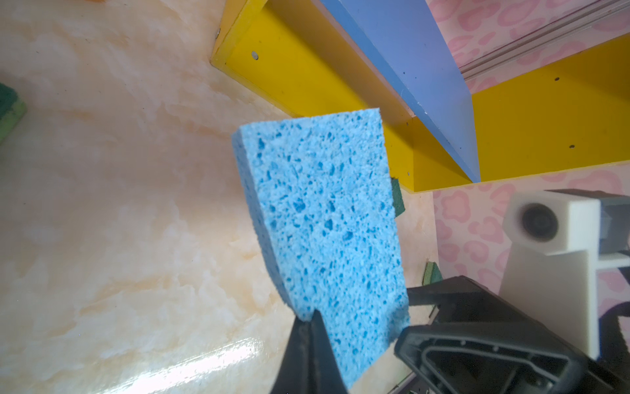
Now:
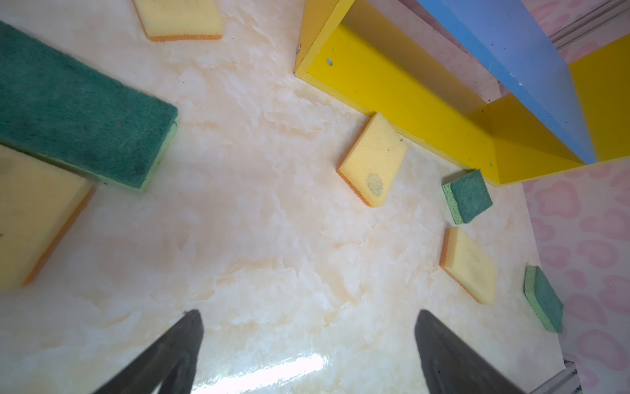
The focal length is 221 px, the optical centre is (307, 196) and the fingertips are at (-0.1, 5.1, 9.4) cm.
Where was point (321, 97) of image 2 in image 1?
[243, 94]
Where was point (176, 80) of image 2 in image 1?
[24, 47]
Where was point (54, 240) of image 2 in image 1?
out of view
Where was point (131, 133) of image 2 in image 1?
out of view
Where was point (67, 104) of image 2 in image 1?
out of view
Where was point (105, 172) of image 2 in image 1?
out of view
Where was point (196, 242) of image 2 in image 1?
[49, 265]
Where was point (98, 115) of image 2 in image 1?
out of view
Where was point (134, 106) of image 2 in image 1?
out of view
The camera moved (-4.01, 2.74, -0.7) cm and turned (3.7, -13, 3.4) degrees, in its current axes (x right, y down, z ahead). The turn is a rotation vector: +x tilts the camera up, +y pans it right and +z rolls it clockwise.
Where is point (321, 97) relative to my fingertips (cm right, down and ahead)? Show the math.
Match in image 1: (243, 94)
Lens distortion: small
Without the rotation = (243, 94) rotated by (-3.7, 13, -3.4) degrees = (291, 117)
Parallax in x = 291 − 321 = -30 px
Pixels from centre = 291 − 307 = -16 px
Depth = (focal length × move right − pixels from centre × move ahead) ÷ parallax = (221 × (-4.01) − (-16) × (-0.7)) ÷ (-30) = (-886.21 − 11.2) ÷ (-30) = -897.41 ÷ (-30) = 29.9 cm
Right of the camera ≈ 2.0 cm
Down from the camera ≈ -12.6 cm
Offset = (right, down, depth) − fingertips = (2.0, -12.6, 29.9) − (-0.1, 5.1, 9.4) = (2.1, -17.7, 20.5) cm
Between the fingers? no
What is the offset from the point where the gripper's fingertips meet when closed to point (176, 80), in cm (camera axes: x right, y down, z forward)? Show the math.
Match in image 1: (24, 47)
Lens distortion: small
Without the rotation = (24, 47) rotated by (-3.7, 13, -3.4) degrees = (129, 106)
Parallax in x = 129 − 176 = -47 px
Pixels from centre = 129 − 307 = -178 px
Depth = (focal length × move right − pixels from centre × move ahead) ÷ parallax = (221 × (-4.01) − (-178) × (-0.7)) ÷ (-47) = (-886.21 − 124.6) ÷ (-47) = -1010.81 ÷ (-47) = 21.5 cm
Right of the camera ≈ -12.8 cm
Down from the camera ≈ -10.6 cm
Offset = (right, down, depth) − fingertips = (-12.8, -10.6, 21.5) − (-0.1, 5.1, 9.4) = (-12.7, -15.7, 12.1) cm
Between the fingers? no
